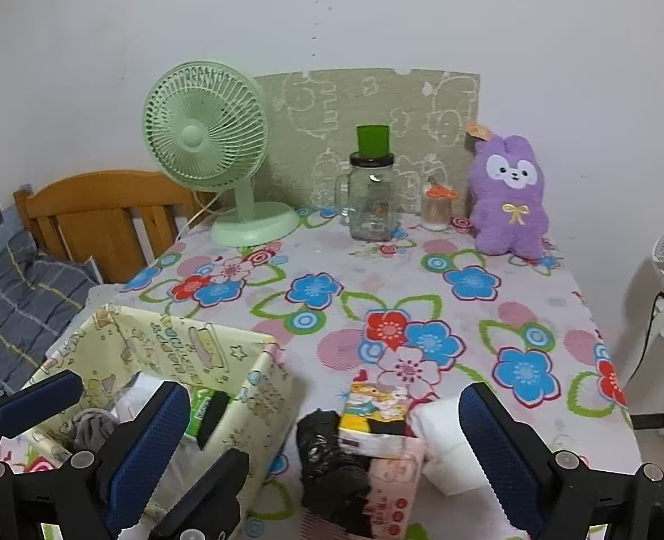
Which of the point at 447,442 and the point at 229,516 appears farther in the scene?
the point at 447,442

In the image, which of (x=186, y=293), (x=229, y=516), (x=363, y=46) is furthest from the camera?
(x=363, y=46)

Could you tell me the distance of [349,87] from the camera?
0.587 m

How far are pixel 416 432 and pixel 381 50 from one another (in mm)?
595

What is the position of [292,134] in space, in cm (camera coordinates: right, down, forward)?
(-7.7, -27.1, 66.1)

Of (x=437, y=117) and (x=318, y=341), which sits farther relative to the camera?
(x=437, y=117)

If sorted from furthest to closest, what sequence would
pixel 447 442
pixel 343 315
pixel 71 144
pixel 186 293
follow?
pixel 71 144
pixel 186 293
pixel 343 315
pixel 447 442

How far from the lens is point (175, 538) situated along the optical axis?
0.064 m

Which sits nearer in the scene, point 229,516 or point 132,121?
point 229,516

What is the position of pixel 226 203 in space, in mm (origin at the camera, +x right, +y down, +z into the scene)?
(-242, -155, 777)

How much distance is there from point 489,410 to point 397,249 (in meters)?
0.469

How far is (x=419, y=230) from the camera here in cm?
61.0

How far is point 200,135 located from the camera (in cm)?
45.3

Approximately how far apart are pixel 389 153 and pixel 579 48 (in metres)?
0.437

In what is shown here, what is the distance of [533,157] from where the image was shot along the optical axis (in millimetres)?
517

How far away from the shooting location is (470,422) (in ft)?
0.331

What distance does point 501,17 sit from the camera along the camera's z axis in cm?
44.3

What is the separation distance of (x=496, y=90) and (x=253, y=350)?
1.922 feet

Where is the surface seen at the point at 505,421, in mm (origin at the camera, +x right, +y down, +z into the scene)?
(50, 42, 84)

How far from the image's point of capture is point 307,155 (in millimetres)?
678

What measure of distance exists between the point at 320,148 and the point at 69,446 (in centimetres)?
63.5

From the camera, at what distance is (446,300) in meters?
0.433

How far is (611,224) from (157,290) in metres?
0.874
